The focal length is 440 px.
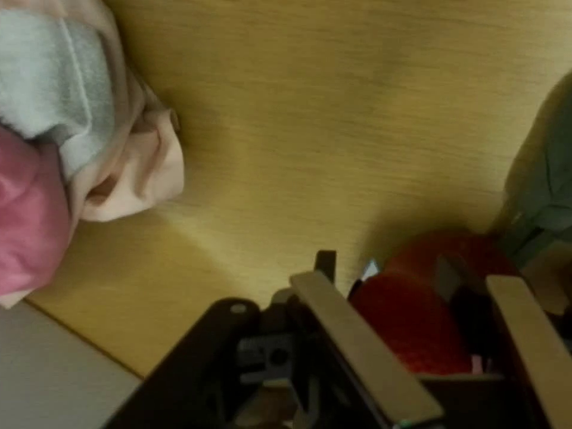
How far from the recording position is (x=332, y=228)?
27.6 cm

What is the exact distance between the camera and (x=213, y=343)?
100mm

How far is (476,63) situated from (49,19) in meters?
0.203

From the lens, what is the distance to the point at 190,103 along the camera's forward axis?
0.259 m

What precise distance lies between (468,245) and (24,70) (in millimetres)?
233

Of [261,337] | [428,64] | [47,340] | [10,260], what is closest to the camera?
[261,337]

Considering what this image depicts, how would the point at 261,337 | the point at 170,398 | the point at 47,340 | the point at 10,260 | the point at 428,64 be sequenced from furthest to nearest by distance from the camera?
the point at 47,340
the point at 10,260
the point at 428,64
the point at 261,337
the point at 170,398

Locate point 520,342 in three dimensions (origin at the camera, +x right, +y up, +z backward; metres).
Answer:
(0.053, -0.029, -0.095)

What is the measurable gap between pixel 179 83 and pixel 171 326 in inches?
7.46

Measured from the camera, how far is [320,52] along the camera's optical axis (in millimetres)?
229

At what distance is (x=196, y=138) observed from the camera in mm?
268

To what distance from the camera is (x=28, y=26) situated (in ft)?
0.669

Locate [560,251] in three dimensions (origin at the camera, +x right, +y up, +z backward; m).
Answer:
(0.161, -0.022, -0.250)

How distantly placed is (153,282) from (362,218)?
0.541 ft

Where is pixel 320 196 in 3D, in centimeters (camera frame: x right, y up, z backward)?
(2.2, 1.1, -26.8)

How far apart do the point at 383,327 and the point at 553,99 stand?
160mm

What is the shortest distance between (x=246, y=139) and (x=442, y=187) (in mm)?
117

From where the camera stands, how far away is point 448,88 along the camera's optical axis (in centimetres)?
22.3

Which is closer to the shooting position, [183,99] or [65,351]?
[183,99]

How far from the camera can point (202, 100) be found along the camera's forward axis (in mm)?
256

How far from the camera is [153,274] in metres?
0.326

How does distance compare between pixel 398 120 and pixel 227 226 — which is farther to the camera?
pixel 227 226

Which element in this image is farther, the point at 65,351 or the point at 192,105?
the point at 65,351
